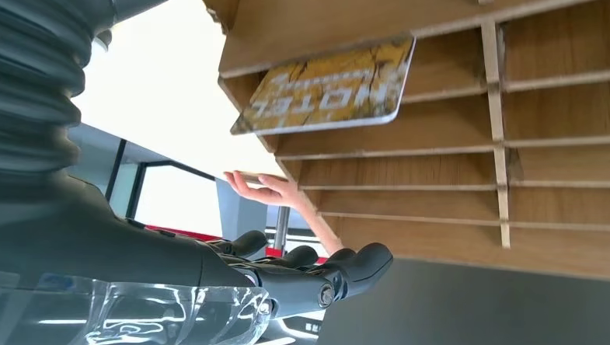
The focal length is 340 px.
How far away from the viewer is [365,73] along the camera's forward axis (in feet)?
0.322

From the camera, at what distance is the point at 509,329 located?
22.2 cm

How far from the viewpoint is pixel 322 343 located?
277 millimetres

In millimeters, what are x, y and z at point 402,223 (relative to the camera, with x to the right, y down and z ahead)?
(59, 31, 201)

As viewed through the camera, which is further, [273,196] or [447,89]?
[273,196]

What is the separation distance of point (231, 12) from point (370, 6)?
2.59 inches

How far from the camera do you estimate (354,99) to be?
0.299 ft

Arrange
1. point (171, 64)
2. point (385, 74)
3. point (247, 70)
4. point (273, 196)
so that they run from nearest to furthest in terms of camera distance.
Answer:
point (385, 74)
point (247, 70)
point (171, 64)
point (273, 196)

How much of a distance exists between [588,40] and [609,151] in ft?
0.167

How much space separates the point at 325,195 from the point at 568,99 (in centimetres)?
12.4

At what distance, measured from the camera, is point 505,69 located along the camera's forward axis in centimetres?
10.4

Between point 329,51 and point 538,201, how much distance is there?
0.380 feet

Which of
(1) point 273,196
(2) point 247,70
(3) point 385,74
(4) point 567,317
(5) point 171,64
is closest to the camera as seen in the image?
(3) point 385,74

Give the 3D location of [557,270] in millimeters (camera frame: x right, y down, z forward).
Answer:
(122, 47, 159)

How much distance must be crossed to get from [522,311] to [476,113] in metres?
0.172

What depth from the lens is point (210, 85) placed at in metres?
0.317

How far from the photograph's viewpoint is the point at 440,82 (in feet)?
0.377

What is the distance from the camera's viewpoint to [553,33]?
10.1 centimetres

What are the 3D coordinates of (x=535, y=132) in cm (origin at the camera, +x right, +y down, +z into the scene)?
(8.1, -1.4, 11.6)

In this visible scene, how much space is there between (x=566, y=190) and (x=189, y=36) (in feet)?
0.817

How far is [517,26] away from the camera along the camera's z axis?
10.7cm

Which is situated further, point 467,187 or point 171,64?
point 171,64

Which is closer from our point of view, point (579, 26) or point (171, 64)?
point (579, 26)
